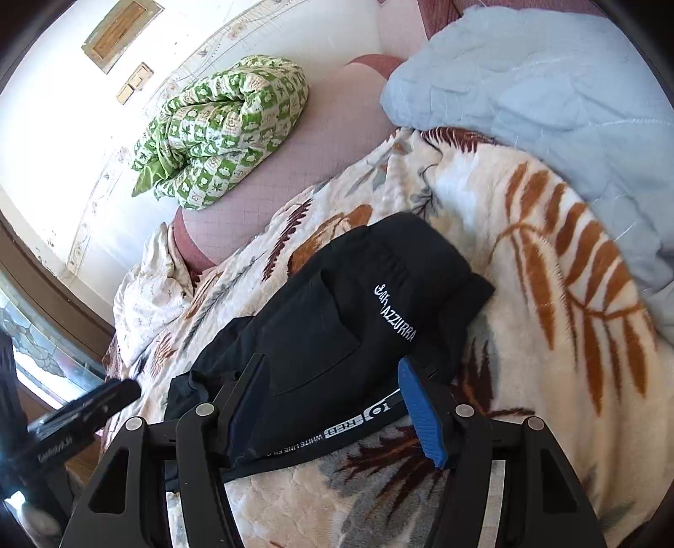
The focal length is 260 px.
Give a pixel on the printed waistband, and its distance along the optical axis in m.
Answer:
(349, 426), 0.159 m

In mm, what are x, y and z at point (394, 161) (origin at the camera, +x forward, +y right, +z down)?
(339, 91, -190)

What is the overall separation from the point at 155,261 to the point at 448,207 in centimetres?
76.0

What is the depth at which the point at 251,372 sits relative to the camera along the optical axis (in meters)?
0.095

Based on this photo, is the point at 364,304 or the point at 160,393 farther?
the point at 160,393

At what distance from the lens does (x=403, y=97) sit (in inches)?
13.35

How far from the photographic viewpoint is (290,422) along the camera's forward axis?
0.180 m

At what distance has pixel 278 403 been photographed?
7.73 inches

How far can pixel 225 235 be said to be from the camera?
60.6 centimetres

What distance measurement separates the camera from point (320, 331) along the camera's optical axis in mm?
204

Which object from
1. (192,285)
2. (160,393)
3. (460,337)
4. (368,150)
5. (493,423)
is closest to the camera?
(493,423)

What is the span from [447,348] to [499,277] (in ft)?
0.196

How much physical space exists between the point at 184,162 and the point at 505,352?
2.426 feet

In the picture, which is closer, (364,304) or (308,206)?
(364,304)

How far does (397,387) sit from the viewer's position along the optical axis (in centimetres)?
15.6

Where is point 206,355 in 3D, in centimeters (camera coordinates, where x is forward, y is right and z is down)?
(31.5, -17.3, 8.8)

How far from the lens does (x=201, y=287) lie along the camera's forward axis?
0.599m

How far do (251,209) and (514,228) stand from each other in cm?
56.6
